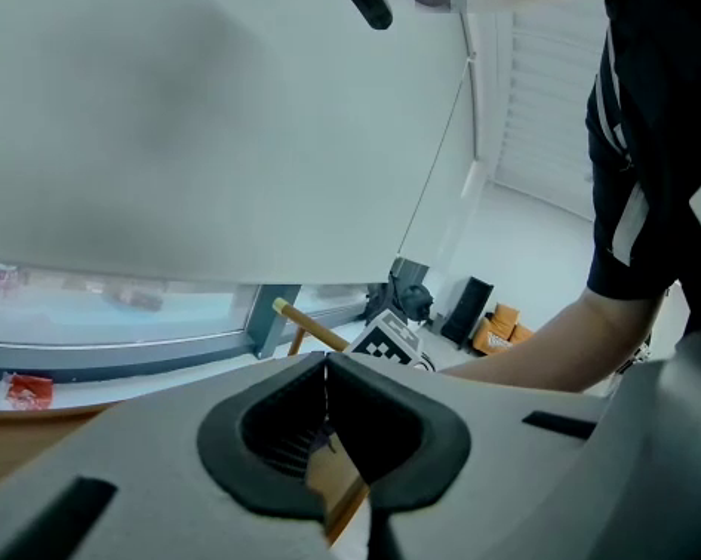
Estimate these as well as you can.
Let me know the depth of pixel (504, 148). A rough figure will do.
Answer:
About 280 cm.
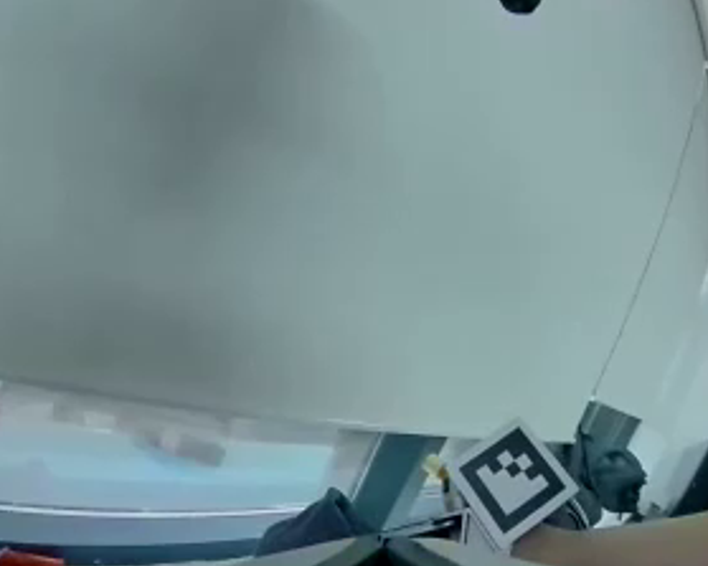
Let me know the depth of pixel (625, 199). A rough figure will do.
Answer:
About 103 cm.
